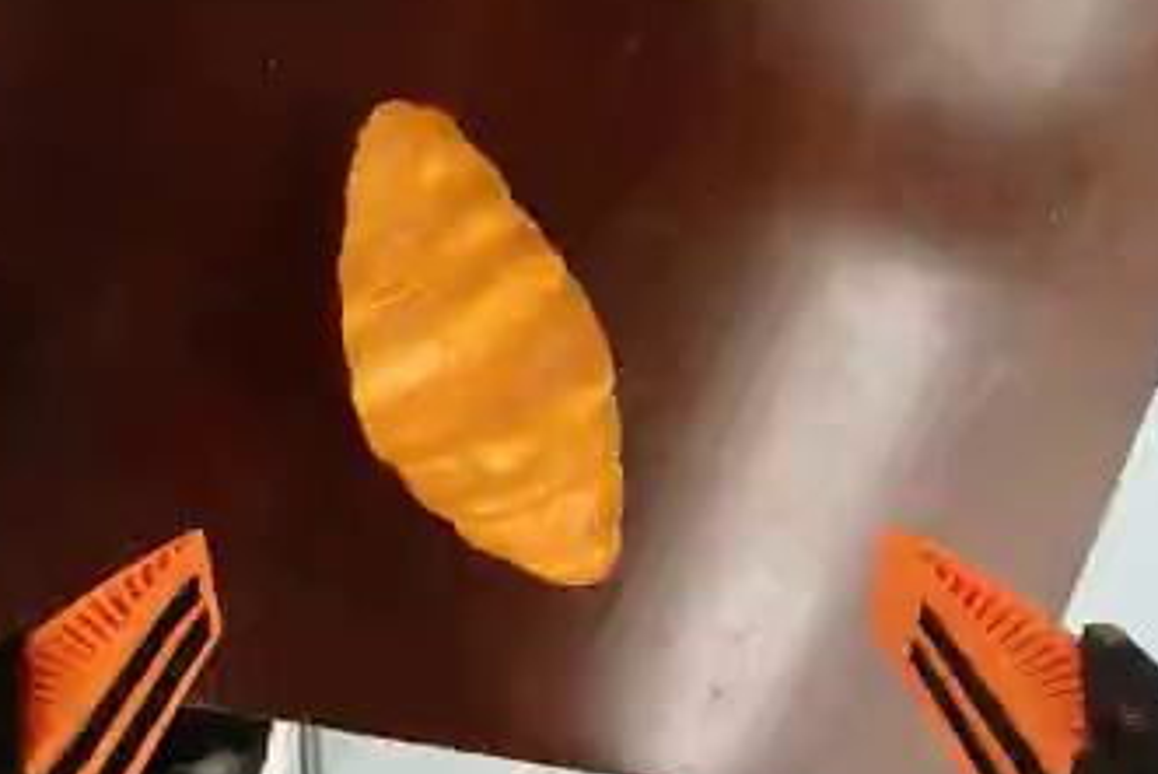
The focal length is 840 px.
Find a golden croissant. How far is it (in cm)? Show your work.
Pixel: (467, 327)
Edges: (450, 120), (501, 555)
Span in the image = sqrt((501 - 450)^2 + (555 - 120)^2) = 438 px
Real span ≈ 11.5 cm
Distance from the camera = focal length * real span / span in the image = 840 * 11.5 / 438 = 22.1 cm
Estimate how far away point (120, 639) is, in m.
0.14
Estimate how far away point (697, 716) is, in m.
0.29
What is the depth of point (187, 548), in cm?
17.1
